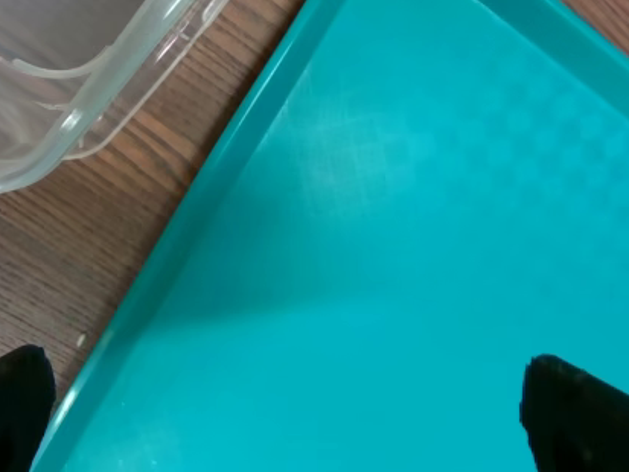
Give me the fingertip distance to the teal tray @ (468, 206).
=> 16.9 cm
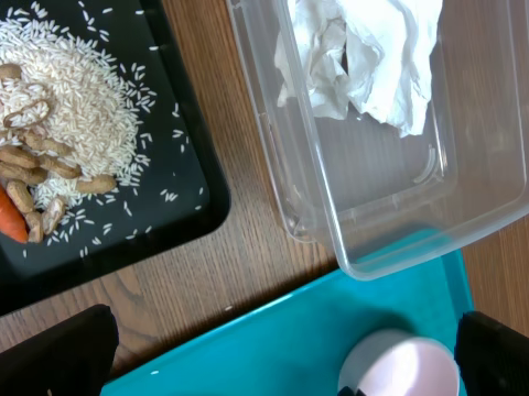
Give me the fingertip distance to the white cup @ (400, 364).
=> 28.4 cm
